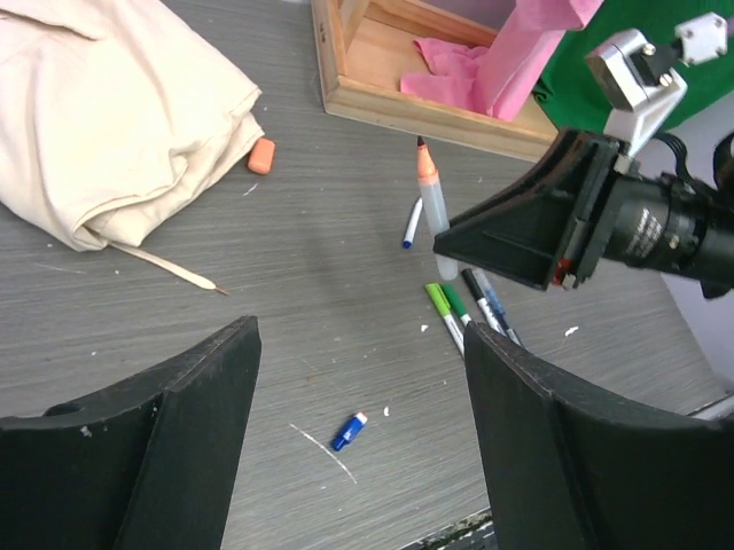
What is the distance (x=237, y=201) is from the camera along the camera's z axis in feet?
1.535

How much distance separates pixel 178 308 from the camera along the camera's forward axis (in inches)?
15.56

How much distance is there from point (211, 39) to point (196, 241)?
0.287 metres

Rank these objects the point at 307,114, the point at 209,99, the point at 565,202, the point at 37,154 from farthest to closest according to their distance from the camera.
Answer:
1. the point at 307,114
2. the point at 209,99
3. the point at 37,154
4. the point at 565,202

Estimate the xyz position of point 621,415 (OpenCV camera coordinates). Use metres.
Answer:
(0.041, 0.022, 0.071)

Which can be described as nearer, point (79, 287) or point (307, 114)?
point (79, 287)

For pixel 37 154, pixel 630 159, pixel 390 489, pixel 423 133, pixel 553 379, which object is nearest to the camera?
pixel 553 379

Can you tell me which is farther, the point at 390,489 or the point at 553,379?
the point at 390,489

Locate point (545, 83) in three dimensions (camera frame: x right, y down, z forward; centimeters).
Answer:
(32.9, -35.8, 82.2)

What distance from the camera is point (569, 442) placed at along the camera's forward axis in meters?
0.073

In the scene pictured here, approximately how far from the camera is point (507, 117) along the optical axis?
2.262 feet

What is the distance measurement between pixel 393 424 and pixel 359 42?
543mm

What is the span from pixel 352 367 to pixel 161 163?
0.257 m

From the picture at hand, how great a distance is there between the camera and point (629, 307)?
68.1cm

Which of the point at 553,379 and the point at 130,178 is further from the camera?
the point at 130,178

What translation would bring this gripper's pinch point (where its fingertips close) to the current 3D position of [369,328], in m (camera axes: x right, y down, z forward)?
(0.005, 0.037, 0.321)

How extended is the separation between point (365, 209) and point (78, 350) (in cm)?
32.4

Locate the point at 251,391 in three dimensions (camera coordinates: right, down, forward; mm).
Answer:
(-36, 36, 140)

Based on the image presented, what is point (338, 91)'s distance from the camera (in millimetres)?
551

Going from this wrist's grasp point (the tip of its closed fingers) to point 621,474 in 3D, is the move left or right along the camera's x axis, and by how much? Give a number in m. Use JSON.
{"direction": "right", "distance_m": 0.036}

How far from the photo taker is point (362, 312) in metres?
0.475

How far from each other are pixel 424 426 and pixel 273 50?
1.649 feet

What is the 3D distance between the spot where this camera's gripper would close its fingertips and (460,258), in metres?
0.181

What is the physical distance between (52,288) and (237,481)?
0.217m

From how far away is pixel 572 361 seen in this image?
22.82 inches

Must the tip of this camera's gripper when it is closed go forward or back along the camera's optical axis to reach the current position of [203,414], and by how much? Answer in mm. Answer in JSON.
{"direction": "back", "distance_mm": 51}

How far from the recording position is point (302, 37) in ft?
2.045
